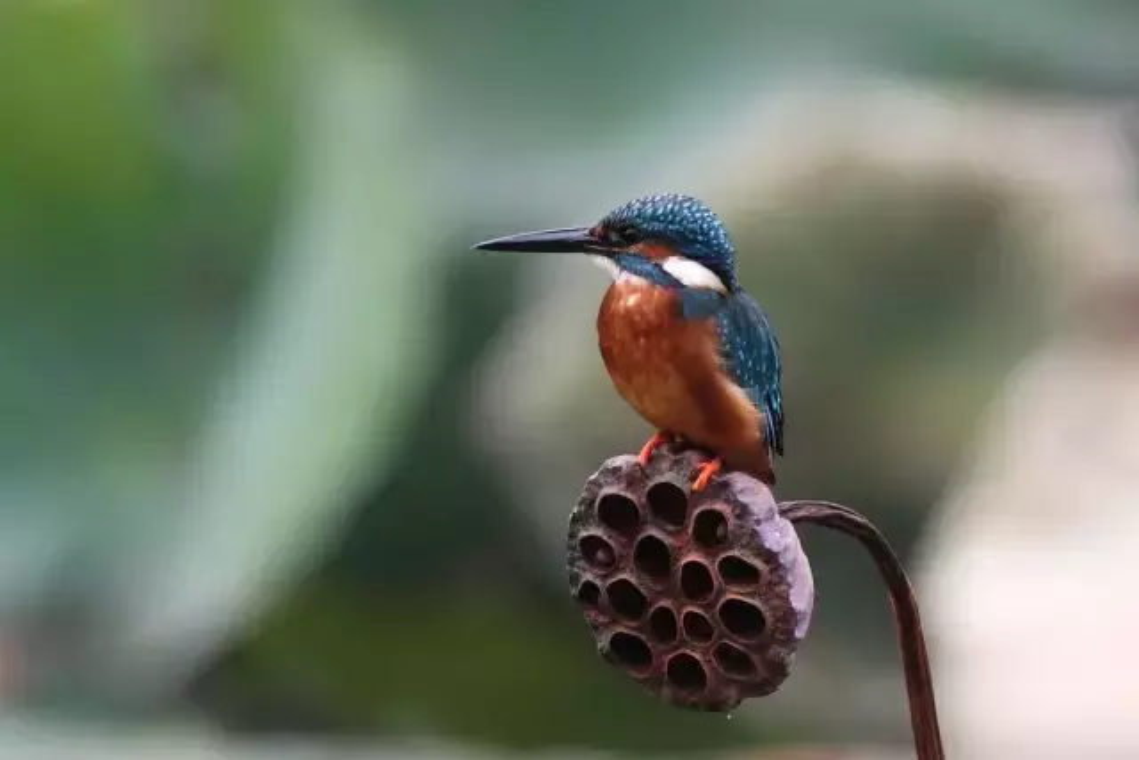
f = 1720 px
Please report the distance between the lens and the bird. 47.3 centimetres or so.
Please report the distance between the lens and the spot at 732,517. 45.3 centimetres or so.
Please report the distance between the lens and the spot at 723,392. 47.2 centimetres or so.
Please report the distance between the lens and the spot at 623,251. 49.7 centimetres or so.
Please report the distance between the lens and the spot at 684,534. 46.3 centimetres or so.
